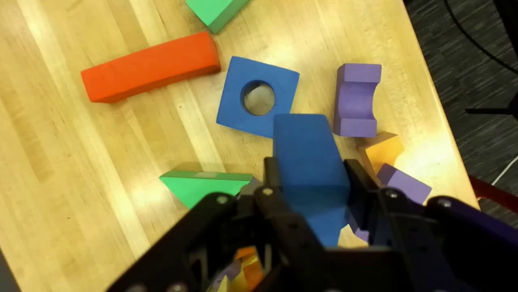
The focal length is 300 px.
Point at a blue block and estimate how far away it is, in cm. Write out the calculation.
Pixel: (251, 72)
Endpoints: (248, 132), (266, 64)
Size in pixels = √((266 − 248)² + (132 − 64)²) = 70 px
True size ≈ 7.4 cm
Distance = focal length × true size / size in pixels = 300 × 7.4 / 70 = 31.7 cm
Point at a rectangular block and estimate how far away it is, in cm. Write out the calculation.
Pixel: (182, 59)
Endpoints: (85, 88), (216, 49)
Size in pixels = √((216 − 85)² + (88 − 49)²) = 137 px
True size ≈ 15.2 cm
Distance = focal length × true size / size in pixels = 300 × 15.2 / 137 = 33.3 cm
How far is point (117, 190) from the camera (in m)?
0.378
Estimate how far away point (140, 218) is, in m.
0.380
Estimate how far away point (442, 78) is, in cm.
113.3
